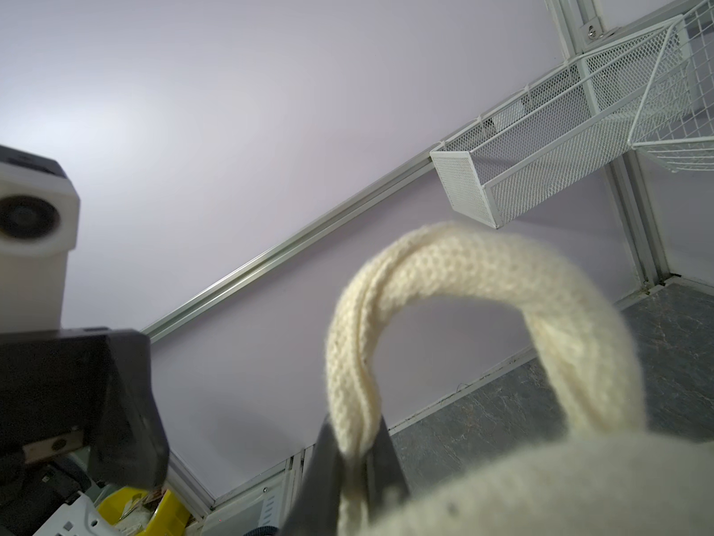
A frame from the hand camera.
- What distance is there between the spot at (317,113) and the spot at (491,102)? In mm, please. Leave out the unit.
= 287
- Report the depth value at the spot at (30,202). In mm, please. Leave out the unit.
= 121
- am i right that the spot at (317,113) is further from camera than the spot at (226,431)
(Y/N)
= N
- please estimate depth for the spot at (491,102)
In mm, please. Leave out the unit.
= 493
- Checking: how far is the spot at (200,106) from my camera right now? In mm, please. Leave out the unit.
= 477
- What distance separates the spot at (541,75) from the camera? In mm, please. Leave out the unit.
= 487
